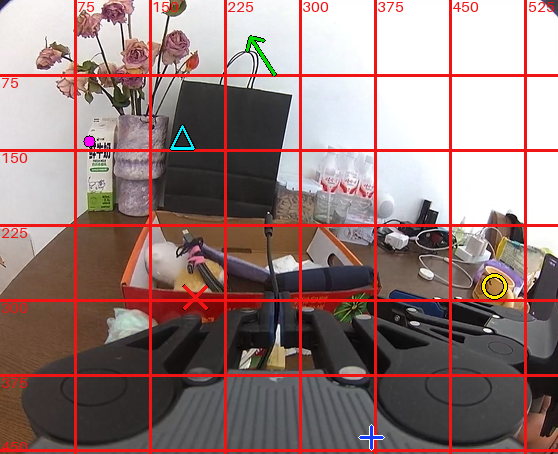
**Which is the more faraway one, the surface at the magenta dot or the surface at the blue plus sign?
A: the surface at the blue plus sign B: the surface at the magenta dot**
B

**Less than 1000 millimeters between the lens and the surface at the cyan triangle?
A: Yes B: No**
A

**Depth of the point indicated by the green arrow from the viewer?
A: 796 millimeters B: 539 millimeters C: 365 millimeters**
B

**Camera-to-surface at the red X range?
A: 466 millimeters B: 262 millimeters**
B

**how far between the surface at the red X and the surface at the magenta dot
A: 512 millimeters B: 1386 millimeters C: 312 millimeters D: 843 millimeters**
A

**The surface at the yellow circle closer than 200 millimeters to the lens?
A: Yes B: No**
B

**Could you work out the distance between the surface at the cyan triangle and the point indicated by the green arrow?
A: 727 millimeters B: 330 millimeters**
B

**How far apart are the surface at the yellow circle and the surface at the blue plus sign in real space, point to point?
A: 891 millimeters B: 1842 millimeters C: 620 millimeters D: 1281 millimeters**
C

